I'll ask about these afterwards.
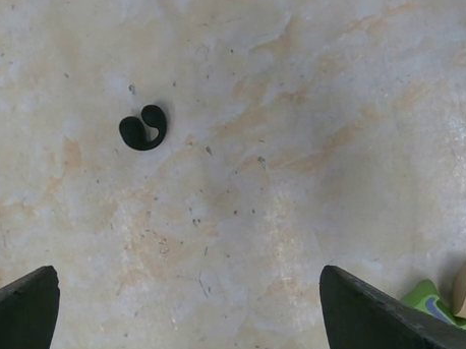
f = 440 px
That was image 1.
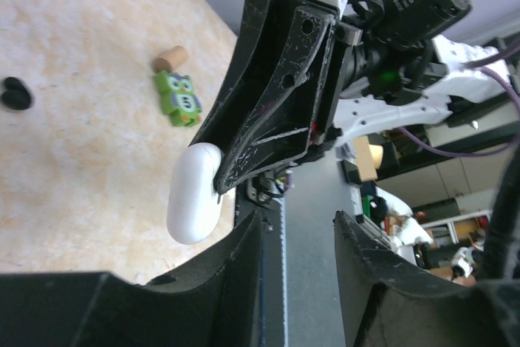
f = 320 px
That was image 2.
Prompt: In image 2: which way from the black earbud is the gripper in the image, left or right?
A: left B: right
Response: B

